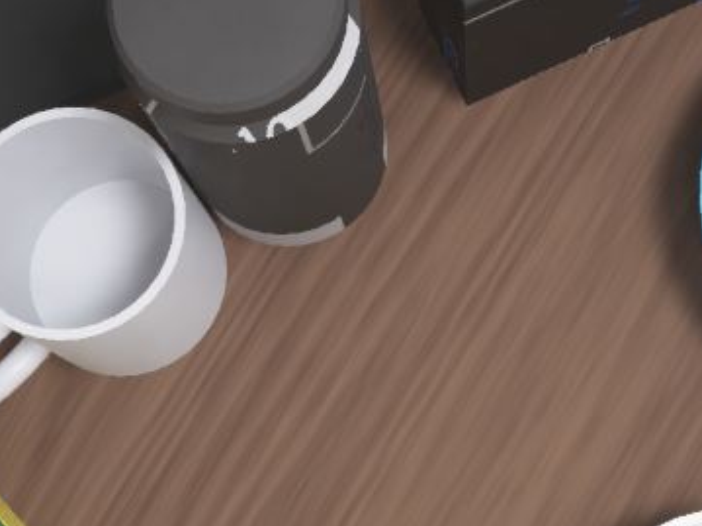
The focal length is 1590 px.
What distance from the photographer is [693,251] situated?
528mm

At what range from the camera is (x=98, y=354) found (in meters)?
0.488

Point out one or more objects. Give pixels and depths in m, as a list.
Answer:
- jar [253,61]: 0.394 m
- mug [77,257]: 0.540 m

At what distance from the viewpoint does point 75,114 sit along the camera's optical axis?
47.1 cm

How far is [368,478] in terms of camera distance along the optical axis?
0.521m

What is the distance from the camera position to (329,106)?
1.364 feet

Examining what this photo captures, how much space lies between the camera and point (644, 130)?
1.763 feet

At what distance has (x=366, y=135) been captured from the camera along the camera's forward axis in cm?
47.4

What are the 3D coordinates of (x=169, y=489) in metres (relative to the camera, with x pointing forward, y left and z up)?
(0.525, 0.060, -0.075)

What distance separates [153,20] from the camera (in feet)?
1.306

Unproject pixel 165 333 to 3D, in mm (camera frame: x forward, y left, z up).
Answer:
(496, 58, -22)
